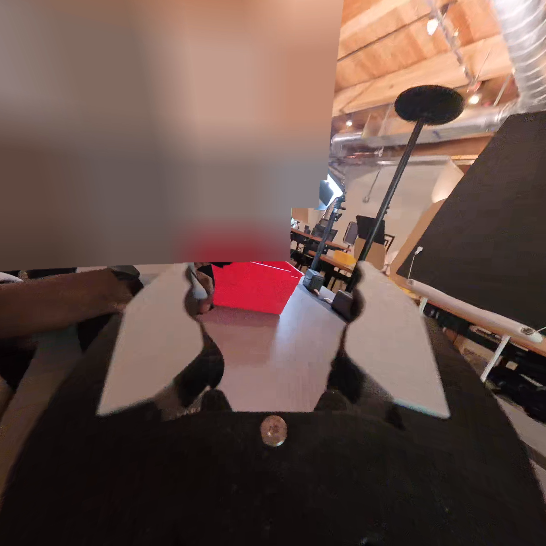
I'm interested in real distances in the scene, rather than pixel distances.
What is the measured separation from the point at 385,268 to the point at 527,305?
6.323 ft

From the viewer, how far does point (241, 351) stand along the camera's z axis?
30.4cm

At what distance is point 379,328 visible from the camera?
0.080 metres

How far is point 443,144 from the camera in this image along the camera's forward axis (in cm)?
426.8

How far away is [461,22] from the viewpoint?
247.5 centimetres

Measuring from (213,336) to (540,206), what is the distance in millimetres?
599

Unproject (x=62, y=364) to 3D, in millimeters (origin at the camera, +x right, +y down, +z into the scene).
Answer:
(-186, 80, 202)

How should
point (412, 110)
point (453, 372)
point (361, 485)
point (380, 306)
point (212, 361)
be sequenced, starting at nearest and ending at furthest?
1. point (361, 485)
2. point (453, 372)
3. point (380, 306)
4. point (212, 361)
5. point (412, 110)

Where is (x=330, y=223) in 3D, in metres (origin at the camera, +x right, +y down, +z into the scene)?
(0.257, -0.223, 1.031)

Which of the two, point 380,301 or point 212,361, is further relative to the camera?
point 212,361

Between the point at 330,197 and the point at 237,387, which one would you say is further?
the point at 330,197

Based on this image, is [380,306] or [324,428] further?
[380,306]

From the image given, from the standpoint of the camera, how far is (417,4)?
96.69 inches

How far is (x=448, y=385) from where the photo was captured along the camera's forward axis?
0.207ft

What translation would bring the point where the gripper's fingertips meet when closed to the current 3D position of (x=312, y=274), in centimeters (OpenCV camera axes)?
(13.8, 1.3, 64.3)

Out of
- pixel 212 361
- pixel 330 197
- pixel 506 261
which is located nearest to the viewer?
pixel 212 361

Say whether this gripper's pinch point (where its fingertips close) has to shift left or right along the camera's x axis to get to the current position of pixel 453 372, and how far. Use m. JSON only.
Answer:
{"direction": "right", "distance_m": 0.053}

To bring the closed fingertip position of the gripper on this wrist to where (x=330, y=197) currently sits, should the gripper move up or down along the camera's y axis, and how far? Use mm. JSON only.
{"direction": "up", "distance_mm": 293}

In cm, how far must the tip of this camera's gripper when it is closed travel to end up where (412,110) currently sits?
205.9

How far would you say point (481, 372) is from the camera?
102.66 inches

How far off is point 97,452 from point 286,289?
41.5cm

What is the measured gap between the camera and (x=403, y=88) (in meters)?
3.094

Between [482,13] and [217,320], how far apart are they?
402.7 centimetres

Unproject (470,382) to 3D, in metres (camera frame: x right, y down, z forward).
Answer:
(0.055, 0.031, 0.064)

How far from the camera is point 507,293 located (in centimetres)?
39.0

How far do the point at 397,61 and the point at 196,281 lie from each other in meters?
4.677
